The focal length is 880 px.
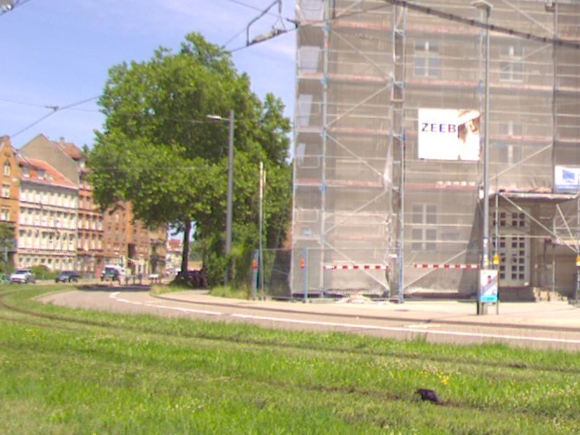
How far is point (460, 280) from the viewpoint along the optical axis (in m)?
34.9

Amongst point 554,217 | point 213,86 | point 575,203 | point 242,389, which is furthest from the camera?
point 213,86

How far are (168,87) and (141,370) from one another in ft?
163

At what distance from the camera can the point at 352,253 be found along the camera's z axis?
35.1 metres

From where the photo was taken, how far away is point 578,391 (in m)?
9.17

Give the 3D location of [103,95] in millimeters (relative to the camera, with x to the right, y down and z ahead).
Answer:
(-12069, -7876, 61434)

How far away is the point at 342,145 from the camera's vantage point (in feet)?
116

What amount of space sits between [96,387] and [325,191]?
76.8 feet

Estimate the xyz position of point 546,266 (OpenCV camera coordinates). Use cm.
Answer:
(1050, 197, 3492)

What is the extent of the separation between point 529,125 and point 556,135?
3.96 feet

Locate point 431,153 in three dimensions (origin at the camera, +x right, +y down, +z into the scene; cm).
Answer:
(551, -244, 3382)

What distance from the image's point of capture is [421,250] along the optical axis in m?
35.4

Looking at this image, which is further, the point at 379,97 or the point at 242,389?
the point at 379,97

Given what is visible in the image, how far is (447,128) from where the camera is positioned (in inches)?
1334

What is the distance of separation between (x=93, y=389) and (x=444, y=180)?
2655cm

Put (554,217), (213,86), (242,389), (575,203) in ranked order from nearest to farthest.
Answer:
(242,389), (575,203), (554,217), (213,86)

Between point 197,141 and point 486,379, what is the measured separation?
52.5 meters

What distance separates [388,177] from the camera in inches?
1327

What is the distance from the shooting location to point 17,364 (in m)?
13.9

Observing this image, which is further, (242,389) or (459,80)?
(459,80)

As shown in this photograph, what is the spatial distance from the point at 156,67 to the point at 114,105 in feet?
11.9

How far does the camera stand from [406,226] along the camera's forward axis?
3515cm

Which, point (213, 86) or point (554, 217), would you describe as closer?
point (554, 217)
